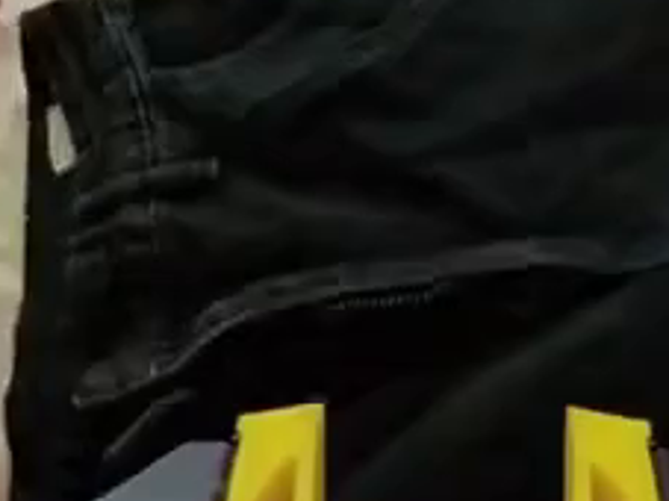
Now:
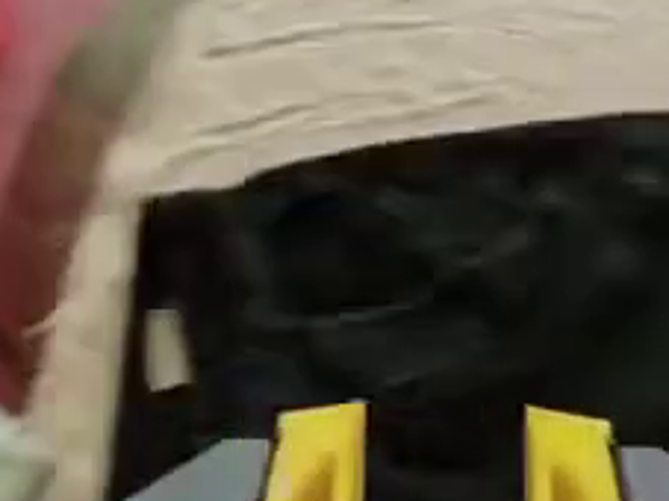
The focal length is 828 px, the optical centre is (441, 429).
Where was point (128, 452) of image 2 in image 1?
[36, 251]
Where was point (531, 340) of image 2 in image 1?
[394, 30]
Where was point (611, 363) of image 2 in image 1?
[480, 40]
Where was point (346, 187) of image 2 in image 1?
out of view
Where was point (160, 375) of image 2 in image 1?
[54, 165]
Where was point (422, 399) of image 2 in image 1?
[288, 109]
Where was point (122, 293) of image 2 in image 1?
[23, 114]
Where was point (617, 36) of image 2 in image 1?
out of view
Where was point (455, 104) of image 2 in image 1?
out of view
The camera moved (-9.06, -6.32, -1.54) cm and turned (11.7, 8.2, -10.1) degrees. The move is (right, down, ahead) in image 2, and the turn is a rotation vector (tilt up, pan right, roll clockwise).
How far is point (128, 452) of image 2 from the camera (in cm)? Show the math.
Match in image 1: (36, 251)
Lens distortion: too large to triangulate
Estimated depth ≈ 37.4 cm
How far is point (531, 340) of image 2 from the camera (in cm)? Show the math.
Match in image 1: (394, 30)
Lens distortion: too large to triangulate
Estimated depth ≈ 38.5 cm
